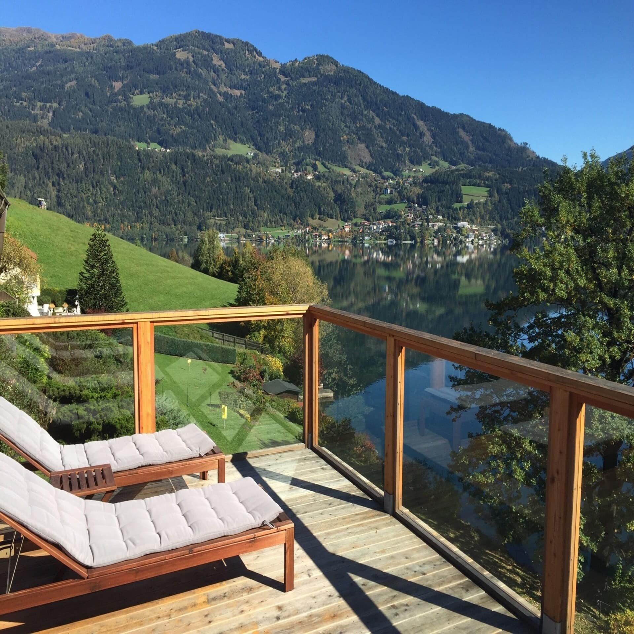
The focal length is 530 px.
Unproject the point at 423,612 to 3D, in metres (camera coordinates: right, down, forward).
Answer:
(0.47, 1.31, 2.33)

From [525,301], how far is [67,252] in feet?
160

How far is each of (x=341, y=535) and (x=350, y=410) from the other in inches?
40.5

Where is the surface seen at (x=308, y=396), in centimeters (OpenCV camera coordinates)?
(-7, 68, 450)

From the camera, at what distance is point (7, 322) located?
3.40 meters

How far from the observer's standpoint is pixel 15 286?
36.5 metres

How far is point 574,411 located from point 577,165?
76.5 ft

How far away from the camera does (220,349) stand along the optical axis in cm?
421

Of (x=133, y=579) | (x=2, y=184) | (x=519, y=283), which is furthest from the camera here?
(x=2, y=184)

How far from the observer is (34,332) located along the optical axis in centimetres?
349

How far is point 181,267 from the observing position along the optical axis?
61656 mm

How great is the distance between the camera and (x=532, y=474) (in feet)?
7.39

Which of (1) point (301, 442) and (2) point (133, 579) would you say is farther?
(1) point (301, 442)

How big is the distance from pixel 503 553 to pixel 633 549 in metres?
0.72

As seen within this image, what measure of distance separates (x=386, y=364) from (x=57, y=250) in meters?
57.7

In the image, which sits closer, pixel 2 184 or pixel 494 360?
pixel 494 360

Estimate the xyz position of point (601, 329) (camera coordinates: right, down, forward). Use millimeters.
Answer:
(9769, 414, 18078)

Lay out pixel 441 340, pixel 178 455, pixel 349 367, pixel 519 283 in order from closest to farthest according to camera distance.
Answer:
pixel 441 340
pixel 178 455
pixel 349 367
pixel 519 283

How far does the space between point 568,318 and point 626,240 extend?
368 centimetres

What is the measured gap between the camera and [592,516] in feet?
6.73

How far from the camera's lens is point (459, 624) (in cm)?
224

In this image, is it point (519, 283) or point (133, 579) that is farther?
point (519, 283)

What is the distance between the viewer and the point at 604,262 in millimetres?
19141
